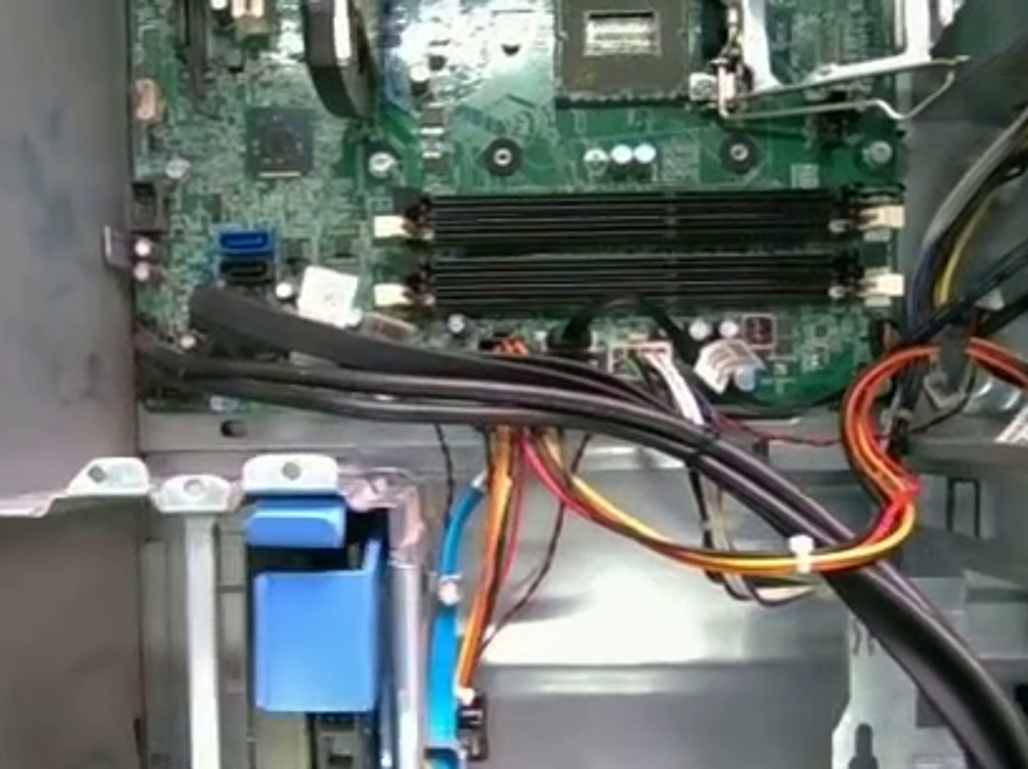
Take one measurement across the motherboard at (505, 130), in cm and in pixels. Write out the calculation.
True size ≈ 24.5 cm
Opposite edges: (134, 130), (896, 130)
Apparent size = 896 - 134 = 762 px
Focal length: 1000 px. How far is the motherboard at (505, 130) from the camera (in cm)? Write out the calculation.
Distance from the camera = focal length × true size / apparent size = 1000 × 24.5 / 762 = 32.2 cm
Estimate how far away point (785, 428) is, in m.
0.321
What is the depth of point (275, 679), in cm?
18.5
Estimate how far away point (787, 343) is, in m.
0.318
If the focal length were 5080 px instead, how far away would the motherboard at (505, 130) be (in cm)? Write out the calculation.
Distance from the camera = focal length × true size / apparent size = 5080 × 24.5 / 762 = 163.3 cm
